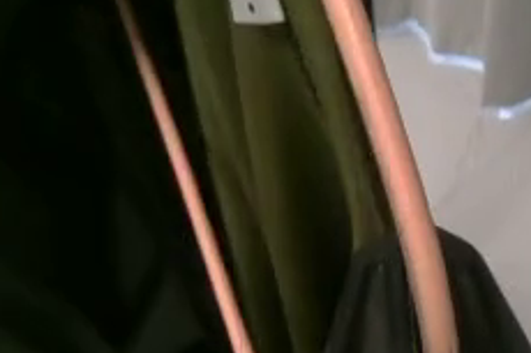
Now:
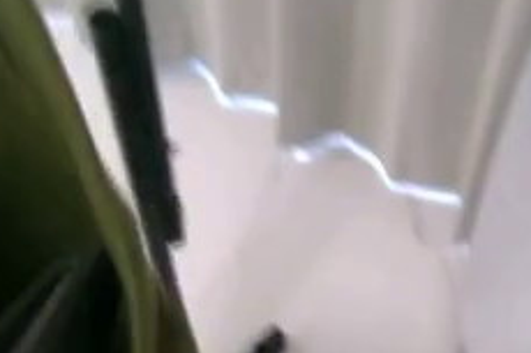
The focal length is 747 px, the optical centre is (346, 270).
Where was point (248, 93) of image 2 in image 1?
[458, 53]
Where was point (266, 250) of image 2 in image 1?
[462, 209]
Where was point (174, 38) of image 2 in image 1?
[394, 2]
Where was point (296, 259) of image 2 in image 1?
[490, 219]
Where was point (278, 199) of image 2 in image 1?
[476, 161]
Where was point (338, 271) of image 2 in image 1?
[530, 232]
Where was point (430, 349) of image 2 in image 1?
out of view
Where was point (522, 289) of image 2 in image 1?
out of view
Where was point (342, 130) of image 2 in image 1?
out of view
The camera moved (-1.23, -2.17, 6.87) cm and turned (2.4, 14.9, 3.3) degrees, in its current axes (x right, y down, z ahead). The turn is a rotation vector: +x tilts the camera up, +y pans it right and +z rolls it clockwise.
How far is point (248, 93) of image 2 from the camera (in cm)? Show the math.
Match in image 1: (458, 53)
Lens distortion: small
Without the rotation = (458, 53) rotated by (-2.4, -14.9, -3.3) degrees = (251, 87)
Parallax in y = 87 - 93 = -6 px, too small to triangulate
Depth: about 159.9 cm
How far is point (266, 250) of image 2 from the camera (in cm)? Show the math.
Match in image 1: (462, 209)
Lens distortion: small
Without the rotation = (462, 209) rotated by (-2.4, -14.9, -3.3) degrees = (264, 240)
Parallax in y = 240 - 250 = -10 px
Pixels from centre = 240 - 270 = -30 px
Depth = (focal length * move down - pixels from centre * move ahead) / parallax = (747 * (-2.17) - (-30) * 6.87) / (-10) = (-1620.99 - (-206.1)) / (-10) = -1414.89 / (-10) = 141.5 cm
